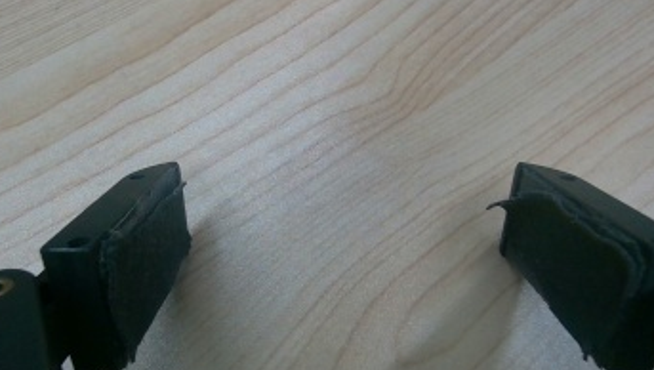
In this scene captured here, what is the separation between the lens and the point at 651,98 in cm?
12.5

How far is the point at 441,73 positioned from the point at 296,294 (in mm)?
79

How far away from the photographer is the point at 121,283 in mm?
63

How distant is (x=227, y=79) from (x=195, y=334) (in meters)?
0.073

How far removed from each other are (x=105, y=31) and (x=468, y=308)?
0.439 ft

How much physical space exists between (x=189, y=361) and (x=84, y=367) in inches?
1.09

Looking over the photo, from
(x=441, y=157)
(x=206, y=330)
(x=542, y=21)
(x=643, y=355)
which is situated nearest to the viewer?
(x=643, y=355)

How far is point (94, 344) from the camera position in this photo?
2.47 inches

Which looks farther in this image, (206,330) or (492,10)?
(492,10)

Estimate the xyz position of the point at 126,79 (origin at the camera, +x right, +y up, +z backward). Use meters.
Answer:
(-0.060, 0.032, -0.122)

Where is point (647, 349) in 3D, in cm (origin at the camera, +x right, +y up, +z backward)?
(4.7, -2.4, -6.1)

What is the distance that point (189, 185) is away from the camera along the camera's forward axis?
108mm

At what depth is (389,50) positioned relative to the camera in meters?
0.130

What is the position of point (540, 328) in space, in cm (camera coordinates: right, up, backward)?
(4.8, -3.3, -9.4)

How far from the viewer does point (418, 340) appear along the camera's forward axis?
0.303ft

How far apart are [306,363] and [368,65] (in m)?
0.086

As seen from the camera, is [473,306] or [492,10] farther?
[492,10]

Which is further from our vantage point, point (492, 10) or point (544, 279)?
point (492, 10)

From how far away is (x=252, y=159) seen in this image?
11.2 cm

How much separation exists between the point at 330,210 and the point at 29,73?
0.101m

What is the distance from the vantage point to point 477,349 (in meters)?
0.092

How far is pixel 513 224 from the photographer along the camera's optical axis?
8.9cm

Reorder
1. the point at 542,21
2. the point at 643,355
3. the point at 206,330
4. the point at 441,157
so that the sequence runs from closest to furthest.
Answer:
1. the point at 643,355
2. the point at 206,330
3. the point at 441,157
4. the point at 542,21
